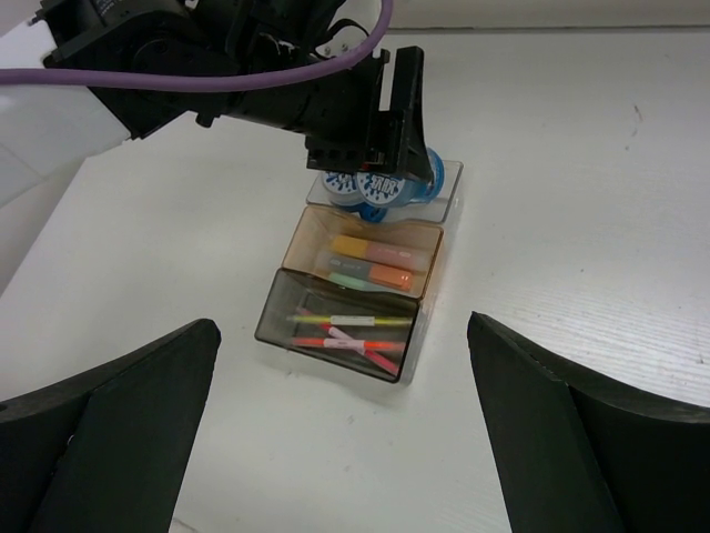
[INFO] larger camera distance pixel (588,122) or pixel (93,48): pixel (588,122)
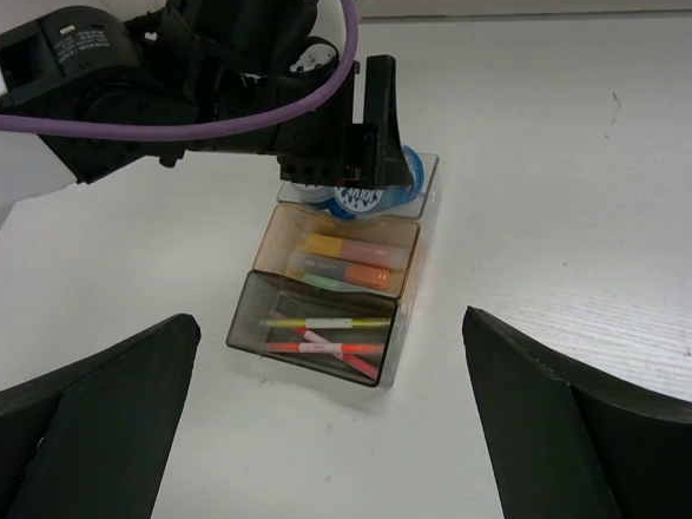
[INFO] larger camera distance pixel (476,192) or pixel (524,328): pixel (476,192)
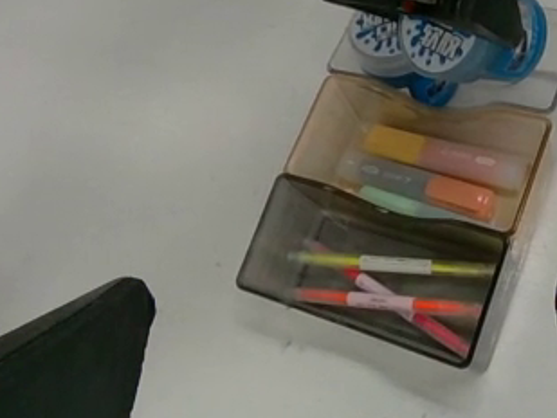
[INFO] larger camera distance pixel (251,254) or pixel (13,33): pixel (13,33)
